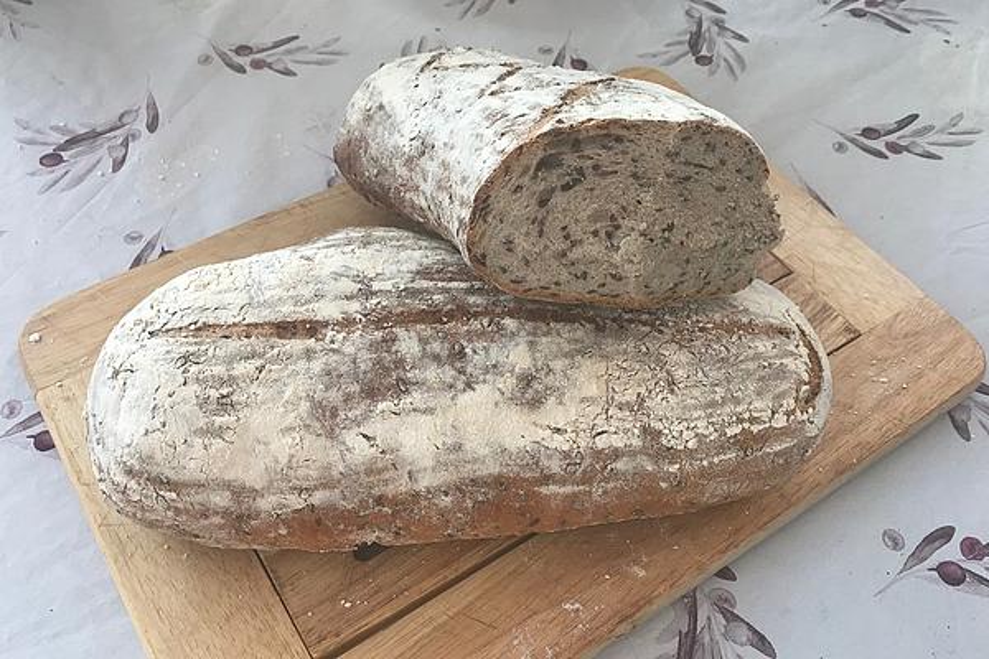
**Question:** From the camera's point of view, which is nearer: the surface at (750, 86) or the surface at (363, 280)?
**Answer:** Looks like the surface at (363, 280).

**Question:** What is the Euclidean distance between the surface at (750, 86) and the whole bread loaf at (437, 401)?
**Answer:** Somewhere around 337mm.

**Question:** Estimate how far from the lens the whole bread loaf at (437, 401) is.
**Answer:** Roughly 629mm from the viewpoint.

